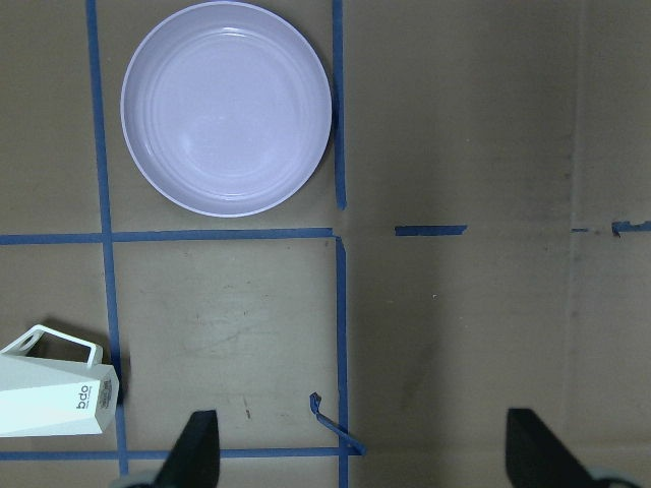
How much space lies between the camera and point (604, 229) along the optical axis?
1.596 feet

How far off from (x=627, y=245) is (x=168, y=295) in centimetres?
48.2

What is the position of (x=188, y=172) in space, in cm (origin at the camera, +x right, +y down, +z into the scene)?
(-14.2, -7.1, 47.3)

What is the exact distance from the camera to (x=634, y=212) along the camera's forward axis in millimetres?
485

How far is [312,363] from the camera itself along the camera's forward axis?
50.3 cm

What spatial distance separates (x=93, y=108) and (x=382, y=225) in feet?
1.032

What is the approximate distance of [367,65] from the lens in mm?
465

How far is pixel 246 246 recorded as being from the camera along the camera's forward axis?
487mm

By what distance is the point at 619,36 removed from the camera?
463 mm

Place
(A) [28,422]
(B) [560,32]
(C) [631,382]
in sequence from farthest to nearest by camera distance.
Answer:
1. (C) [631,382]
2. (B) [560,32]
3. (A) [28,422]

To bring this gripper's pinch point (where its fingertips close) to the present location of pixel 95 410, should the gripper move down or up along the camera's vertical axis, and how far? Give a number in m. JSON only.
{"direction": "down", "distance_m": 0.100}

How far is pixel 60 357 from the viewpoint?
0.500 meters

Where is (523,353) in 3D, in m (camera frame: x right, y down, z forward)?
(0.207, 0.118, 0.502)

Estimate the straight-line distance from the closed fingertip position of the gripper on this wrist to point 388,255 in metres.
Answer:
0.335

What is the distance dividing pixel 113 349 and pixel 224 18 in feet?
1.170

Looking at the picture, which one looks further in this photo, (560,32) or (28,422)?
(560,32)

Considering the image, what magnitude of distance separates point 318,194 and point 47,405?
32.5 cm

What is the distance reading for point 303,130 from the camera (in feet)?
1.534

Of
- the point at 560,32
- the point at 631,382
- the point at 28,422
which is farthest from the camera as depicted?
the point at 631,382

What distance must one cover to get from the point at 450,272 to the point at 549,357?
0.470 feet

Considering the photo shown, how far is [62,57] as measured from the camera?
1.522 feet

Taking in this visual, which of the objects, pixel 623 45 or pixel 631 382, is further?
pixel 631 382

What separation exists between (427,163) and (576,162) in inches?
5.96

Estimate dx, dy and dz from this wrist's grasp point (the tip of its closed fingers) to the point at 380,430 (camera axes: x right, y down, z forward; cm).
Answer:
(4.4, 14.6, 35.2)

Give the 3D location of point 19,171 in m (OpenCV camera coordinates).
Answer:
(-0.316, -0.073, 0.477)

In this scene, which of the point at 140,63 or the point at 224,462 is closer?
the point at 140,63

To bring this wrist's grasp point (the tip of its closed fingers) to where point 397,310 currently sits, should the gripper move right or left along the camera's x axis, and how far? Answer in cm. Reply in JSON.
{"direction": "right", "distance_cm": 5.9}
